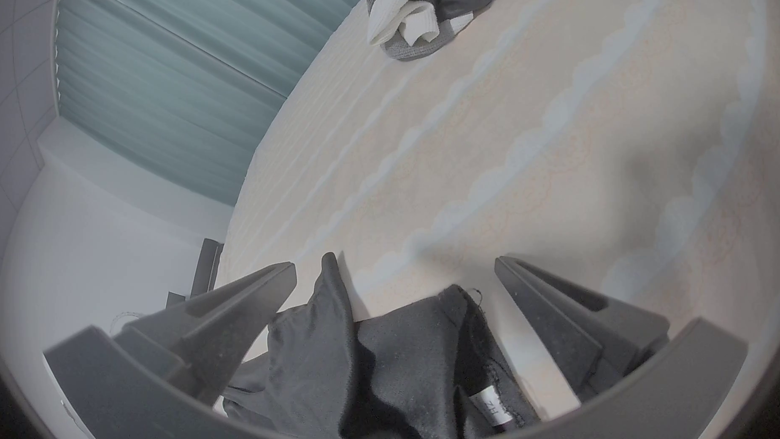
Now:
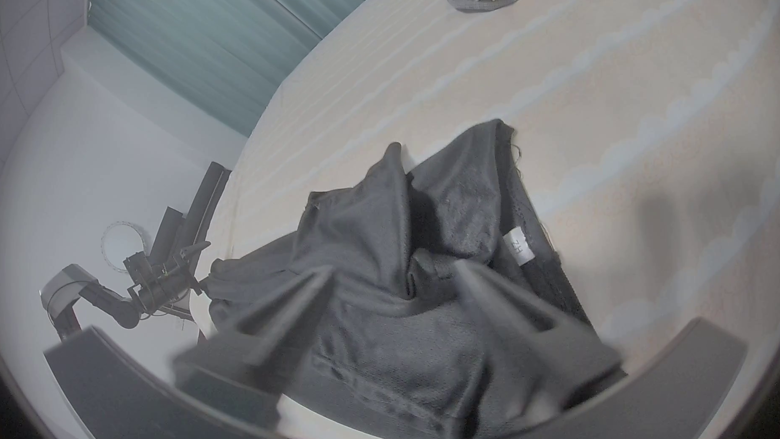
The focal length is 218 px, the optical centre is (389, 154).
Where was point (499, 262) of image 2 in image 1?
[466, 428]
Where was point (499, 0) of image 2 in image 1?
[436, 39]
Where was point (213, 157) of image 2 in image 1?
[205, 234]
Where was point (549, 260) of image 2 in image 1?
[529, 420]
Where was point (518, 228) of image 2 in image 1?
[491, 387]
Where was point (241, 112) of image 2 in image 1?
[226, 184]
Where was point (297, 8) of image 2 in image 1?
[258, 73]
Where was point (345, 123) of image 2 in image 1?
[304, 215]
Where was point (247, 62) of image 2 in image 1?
[221, 134]
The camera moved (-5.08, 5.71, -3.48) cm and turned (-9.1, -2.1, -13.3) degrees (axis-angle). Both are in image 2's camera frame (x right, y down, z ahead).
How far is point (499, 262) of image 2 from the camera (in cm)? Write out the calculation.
In image 1: (466, 428)
Lens distortion: too large to triangulate
Estimated depth ≈ 10.3 cm
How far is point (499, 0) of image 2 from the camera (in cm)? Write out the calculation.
In image 1: (436, 39)
Lens distortion: too large to triangulate
Estimated depth ≈ 21.5 cm
